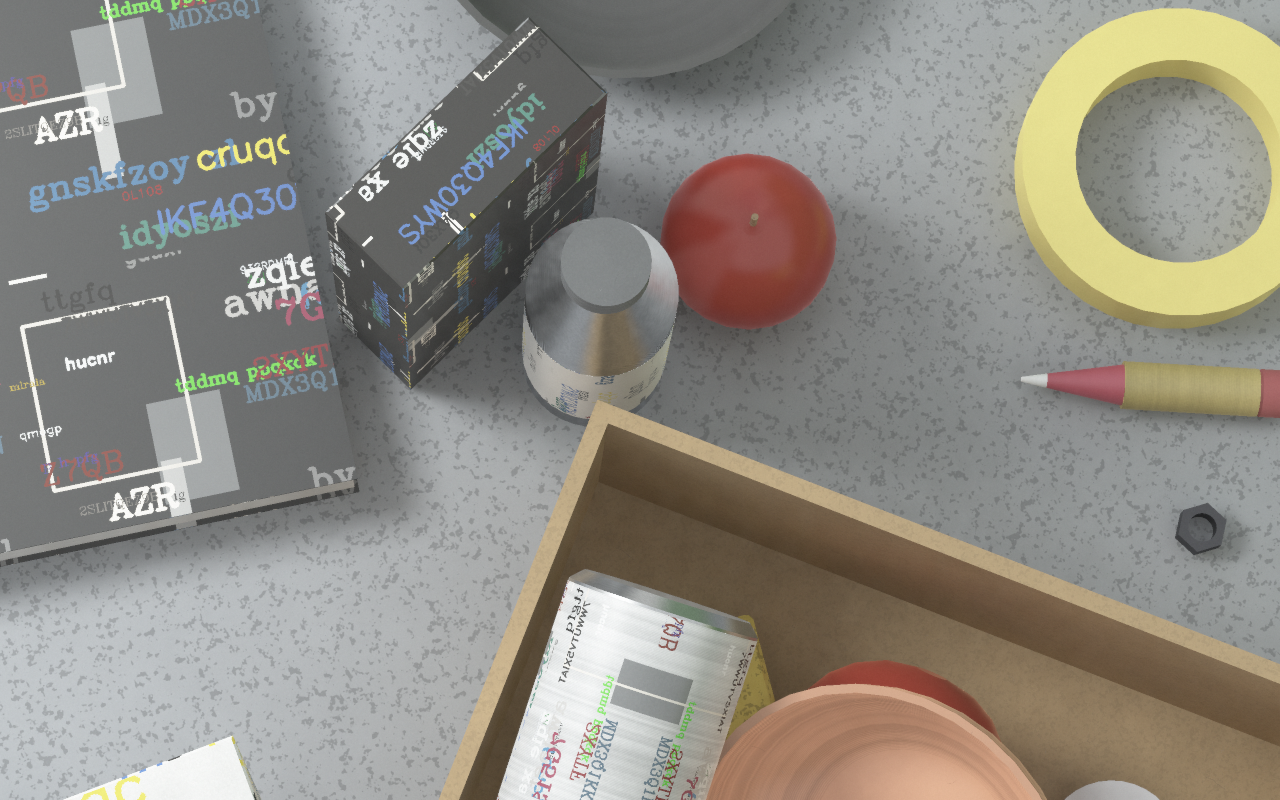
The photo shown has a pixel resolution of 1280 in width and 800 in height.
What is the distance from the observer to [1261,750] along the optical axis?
5.336ft

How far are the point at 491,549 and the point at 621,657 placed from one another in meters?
0.173

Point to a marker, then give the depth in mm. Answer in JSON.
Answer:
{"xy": [1173, 388], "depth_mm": 1635}

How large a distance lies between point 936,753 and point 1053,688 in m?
0.129

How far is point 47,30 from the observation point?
163.3cm

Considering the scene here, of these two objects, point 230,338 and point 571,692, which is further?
point 230,338

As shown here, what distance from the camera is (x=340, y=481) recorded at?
1.606 meters

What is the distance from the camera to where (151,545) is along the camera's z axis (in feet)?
5.342

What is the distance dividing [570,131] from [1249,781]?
1.172 feet

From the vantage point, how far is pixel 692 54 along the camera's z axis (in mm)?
1642

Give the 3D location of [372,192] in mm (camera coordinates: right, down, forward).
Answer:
(-87, -68, 1478)

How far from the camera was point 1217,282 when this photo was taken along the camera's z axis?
1.636 m

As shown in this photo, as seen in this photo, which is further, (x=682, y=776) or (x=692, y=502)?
(x=692, y=502)

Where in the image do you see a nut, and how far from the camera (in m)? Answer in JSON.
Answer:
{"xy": [1208, 515], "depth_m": 1.637}

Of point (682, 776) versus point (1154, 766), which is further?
point (1154, 766)

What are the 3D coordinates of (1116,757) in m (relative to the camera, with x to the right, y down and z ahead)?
(0.171, 0.128, 1.624)

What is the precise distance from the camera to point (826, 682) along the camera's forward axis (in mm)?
1561

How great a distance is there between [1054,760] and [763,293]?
198 mm

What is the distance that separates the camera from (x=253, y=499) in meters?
1.604
